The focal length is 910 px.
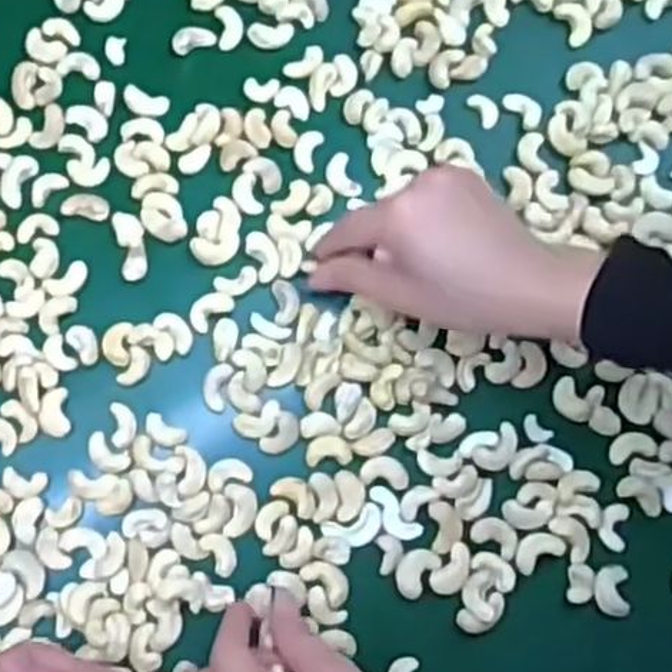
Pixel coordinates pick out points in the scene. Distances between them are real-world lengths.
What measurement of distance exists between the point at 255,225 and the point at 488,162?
0.442 feet

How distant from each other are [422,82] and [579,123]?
0.292ft

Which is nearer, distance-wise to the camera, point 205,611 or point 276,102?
point 205,611

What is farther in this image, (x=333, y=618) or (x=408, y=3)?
(x=408, y=3)

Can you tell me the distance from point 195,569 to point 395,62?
296 mm

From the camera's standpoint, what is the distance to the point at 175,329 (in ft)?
1.555

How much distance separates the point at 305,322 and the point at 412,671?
0.600ft

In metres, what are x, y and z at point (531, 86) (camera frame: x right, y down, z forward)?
(0.108, -0.139, 0.519)

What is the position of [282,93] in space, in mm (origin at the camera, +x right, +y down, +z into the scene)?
(-31, -135, 508)

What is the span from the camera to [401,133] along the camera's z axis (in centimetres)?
50.6

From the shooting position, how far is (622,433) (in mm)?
489

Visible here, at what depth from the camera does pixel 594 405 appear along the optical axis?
0.486 metres

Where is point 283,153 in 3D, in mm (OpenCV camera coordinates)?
(-29, -100, 501)

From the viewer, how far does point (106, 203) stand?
0.484 m

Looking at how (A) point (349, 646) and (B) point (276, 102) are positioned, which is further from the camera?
(B) point (276, 102)

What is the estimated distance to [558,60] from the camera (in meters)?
0.527

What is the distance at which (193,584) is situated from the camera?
0.446 meters

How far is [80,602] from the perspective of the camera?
0.443 m

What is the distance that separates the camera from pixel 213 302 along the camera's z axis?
1.573 ft

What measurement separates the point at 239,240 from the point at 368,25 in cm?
14.6

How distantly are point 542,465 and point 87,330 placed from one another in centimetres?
24.6
